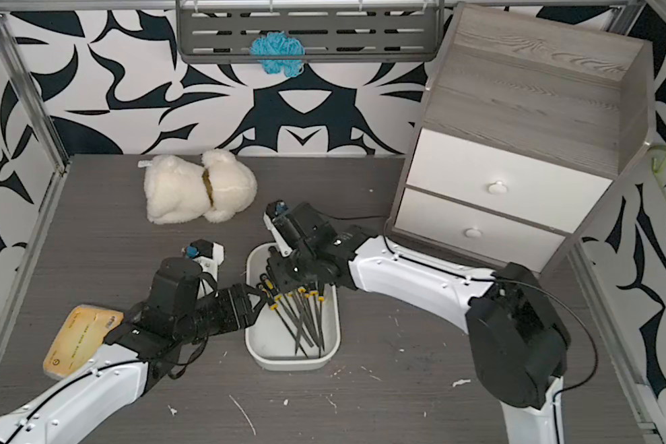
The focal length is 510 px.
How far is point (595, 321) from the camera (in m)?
0.979
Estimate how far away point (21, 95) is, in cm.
108.8
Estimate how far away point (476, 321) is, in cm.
51.0
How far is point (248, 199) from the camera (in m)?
1.076
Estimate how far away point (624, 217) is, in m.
0.999
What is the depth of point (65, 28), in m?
0.999
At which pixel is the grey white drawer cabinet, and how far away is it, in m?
(523, 130), 0.832 m
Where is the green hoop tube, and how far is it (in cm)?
(660, 149), 87.3 cm
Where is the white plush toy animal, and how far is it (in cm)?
(177, 190), 101.0 cm
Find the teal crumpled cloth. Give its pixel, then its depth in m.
(271, 43), 0.923 m
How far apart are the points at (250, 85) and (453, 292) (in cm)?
72.3
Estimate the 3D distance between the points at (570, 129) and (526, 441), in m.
0.507
